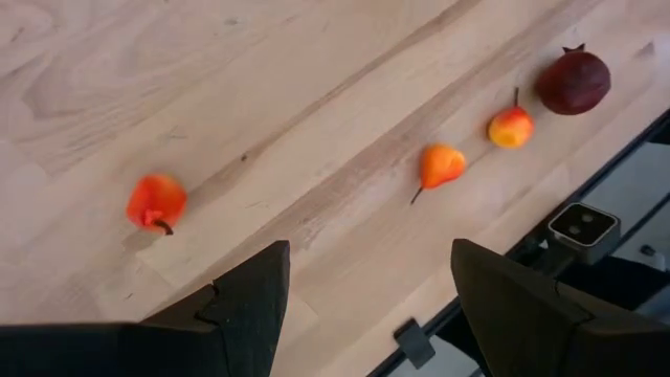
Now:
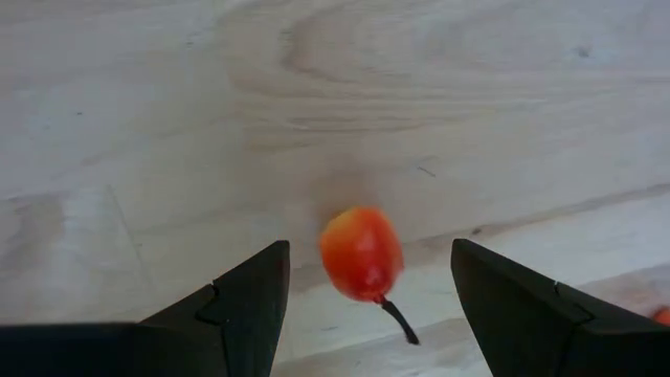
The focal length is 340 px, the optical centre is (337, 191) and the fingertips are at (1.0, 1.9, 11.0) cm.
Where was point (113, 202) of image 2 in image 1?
out of view
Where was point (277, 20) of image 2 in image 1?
[13, 96]
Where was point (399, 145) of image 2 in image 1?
[147, 130]
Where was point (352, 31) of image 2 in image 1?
[67, 80]
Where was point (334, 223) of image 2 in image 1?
[130, 197]
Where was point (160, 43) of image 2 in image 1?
out of view
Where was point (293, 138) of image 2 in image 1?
[74, 157]
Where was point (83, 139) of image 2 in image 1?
out of view
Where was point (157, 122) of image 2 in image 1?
out of view
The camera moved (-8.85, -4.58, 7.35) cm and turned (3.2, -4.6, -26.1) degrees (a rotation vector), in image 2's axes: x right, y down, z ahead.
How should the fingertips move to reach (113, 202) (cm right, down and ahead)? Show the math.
In image 1: out of view, so can't triangulate
Depth by eye ≈ 11.0 cm
Right of the camera = (x − centre x) × depth / focal length = (113 − 337) × 11.0 / 340 = -7.2 cm
Down from the camera = (y − centre y) × depth / focal length = (202 − 191) × 11.0 / 340 = 0.4 cm
From the fingertips = (right, down, depth) − fingertips = (-7.2, 0.4, 11.0) − (1.0, 1.9, 11.0) = (-8.2, -1.5, 0.0) cm
Is that point where the fingertips would close? no
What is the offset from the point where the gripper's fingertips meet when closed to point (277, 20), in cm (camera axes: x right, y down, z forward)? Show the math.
In image 1: (13, 96)
Lens distortion: small
With the camera's turn undone = (13, 96) rotated by (-3.2, 4.6, 26.1) degrees = (130, 6)
Disparity in x = 130 − 277 = -147 px
Pixels from centre = 130 − 337 = -207 px
Depth = (focal length × move right − pixels from centre × move ahead) / disparity = (340 × (-8.85) − (-207) × 7.35) / (-147) = (-3009 − (-1521.45)) / (-147) = -1487.55 / (-147) = 10.1 cm
Right of the camera = (x − centre x) × depth / focal length = (277 − 337) × 10.1 / 340 = -1.8 cm
Down from the camera = (y − centre y) × depth / focal length = (20 − 191) × 10.1 / 340 = -5.1 cm
From the fingertips = (right, down, depth) − fingertips = (-1.8, -5.1, 10.1) − (1.0, 1.9, 11.0) = (-2.8, -7.0, -0.9) cm
Is that point where the fingertips would close? no
